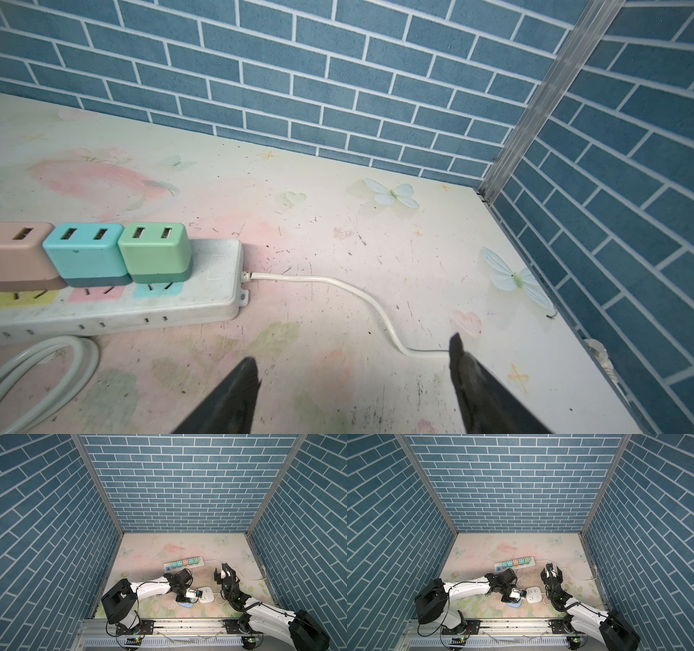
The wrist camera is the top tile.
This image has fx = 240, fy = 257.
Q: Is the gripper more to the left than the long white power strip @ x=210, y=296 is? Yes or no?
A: No.
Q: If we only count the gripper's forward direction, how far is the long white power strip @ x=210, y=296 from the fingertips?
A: The long white power strip @ x=210, y=296: 0.106 metres.
